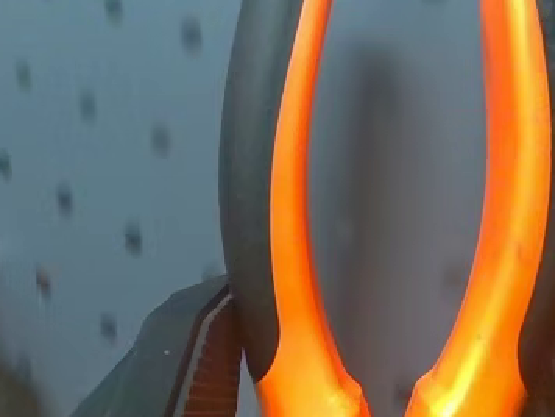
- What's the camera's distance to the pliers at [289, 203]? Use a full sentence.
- The image puts the pliers at [289, 203] at a depth of 8.2 centimeters.
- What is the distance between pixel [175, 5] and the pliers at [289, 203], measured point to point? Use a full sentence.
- The 3D distance between pixel [175, 5] and the pliers at [289, 203] comes to 7.1 centimeters.
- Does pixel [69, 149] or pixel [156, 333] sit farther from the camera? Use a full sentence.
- Seen from the camera, of pixel [69, 149] and pixel [156, 333] the further one is pixel [69, 149].
